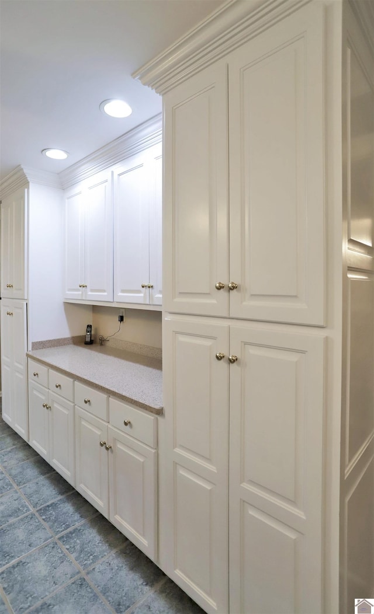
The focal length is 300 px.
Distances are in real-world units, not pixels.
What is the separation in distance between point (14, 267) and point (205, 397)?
2.36m

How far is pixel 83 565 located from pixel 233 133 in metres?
2.17

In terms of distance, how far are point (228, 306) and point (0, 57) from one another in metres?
1.48

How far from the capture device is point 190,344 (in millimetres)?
1244

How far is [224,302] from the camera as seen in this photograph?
1.12 metres

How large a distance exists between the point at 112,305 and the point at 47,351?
0.85 m

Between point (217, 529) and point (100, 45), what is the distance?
2.02 m

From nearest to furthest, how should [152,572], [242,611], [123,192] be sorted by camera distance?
[242,611] < [152,572] < [123,192]

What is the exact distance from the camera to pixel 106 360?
2.26m

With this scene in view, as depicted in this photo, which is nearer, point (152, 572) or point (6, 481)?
point (152, 572)

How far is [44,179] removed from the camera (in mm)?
2559

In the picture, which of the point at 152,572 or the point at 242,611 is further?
the point at 152,572

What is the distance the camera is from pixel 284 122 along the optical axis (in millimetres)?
943

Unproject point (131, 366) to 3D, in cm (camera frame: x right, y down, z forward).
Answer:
(-39, 42, 211)

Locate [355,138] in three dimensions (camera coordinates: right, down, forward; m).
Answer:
(0.54, -0.54, 0.95)

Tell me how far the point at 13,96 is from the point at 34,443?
8.03ft

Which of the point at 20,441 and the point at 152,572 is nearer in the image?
the point at 152,572

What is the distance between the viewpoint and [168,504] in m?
1.35

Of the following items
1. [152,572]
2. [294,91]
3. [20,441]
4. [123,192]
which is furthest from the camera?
[20,441]

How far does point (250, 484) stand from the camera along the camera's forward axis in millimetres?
1067

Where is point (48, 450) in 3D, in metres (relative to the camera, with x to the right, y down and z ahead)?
(-1.06, 1.10, 2.27)

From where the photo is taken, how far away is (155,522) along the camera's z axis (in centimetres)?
142

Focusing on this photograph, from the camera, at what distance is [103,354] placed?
8.03ft
